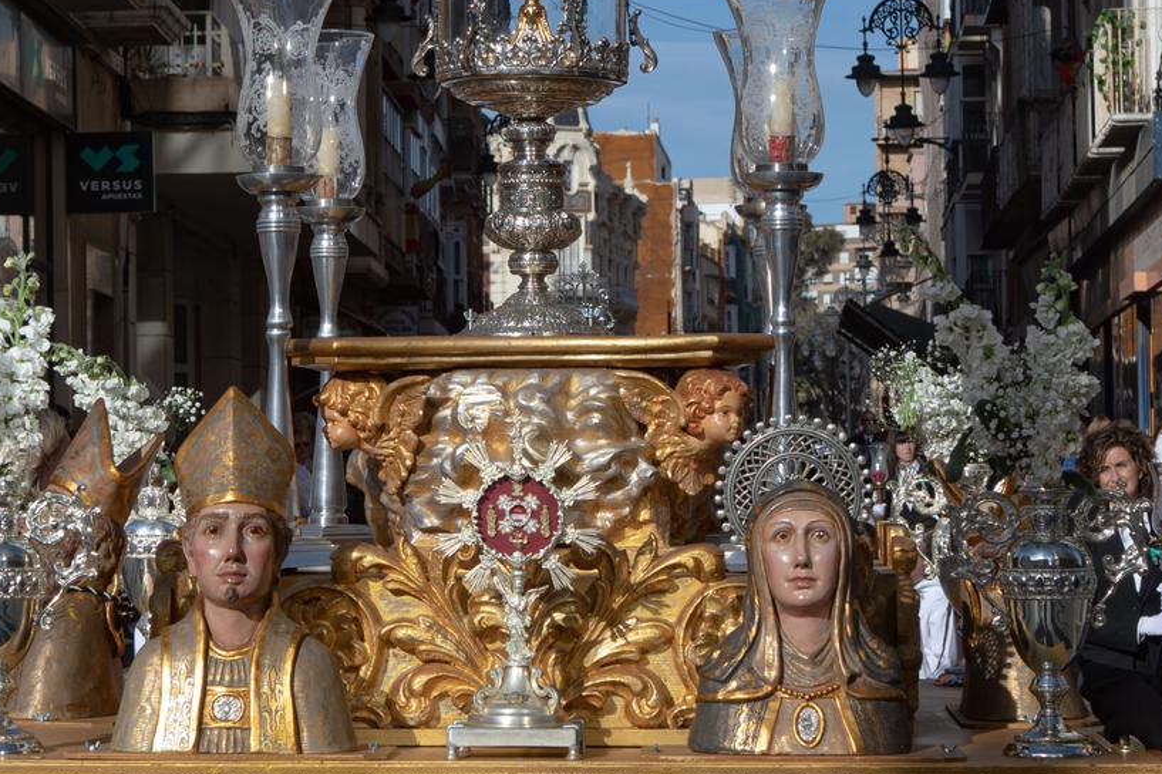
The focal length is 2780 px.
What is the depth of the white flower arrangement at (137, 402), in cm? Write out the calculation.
Opposite edges: (51, 350), (205, 409)
Real size ~ 38.3 cm
Apparent size = sqrt((205 - 51)**2 + (409 - 350)**2) = 165 px
Distance = focal length * real size / apparent size = 2780 * 38.3 / 165 = 645.3 cm
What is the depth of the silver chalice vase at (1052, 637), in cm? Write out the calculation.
Opposite edges: (1045, 488), (1057, 759)
Real size ~ 38.9 cm
Apparent size = sqrt((1057 - 1045)**2 + (759 - 488)**2) = 271 px
Distance = focal length * real size / apparent size = 2780 * 38.9 / 271 = 399.0 cm
